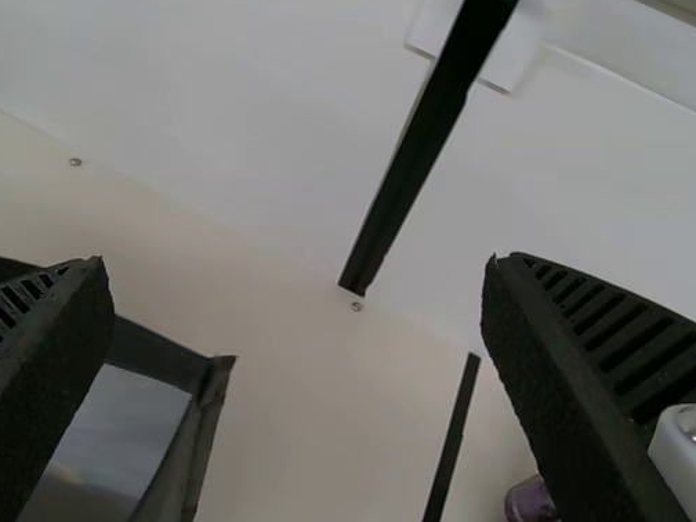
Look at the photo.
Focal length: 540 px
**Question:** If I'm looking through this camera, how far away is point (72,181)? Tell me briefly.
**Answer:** 0.715 m from the camera.

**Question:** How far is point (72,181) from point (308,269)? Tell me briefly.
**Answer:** ~0.340 m

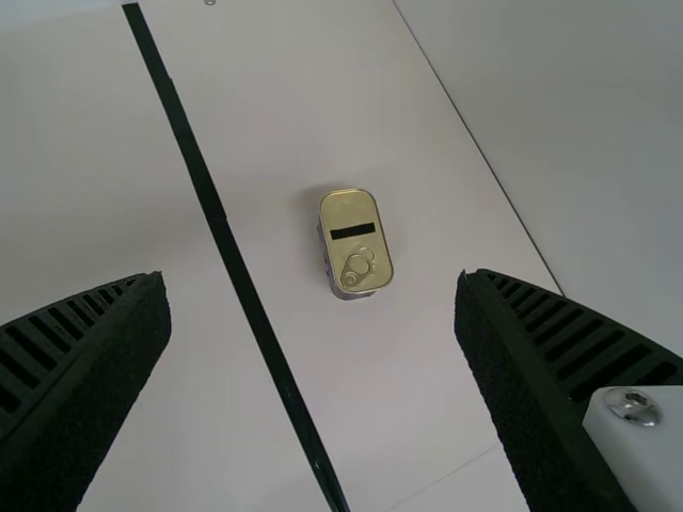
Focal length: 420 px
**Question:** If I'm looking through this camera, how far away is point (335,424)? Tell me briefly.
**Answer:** 0.384 m from the camera.

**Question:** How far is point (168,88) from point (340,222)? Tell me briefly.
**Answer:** ~0.254 m

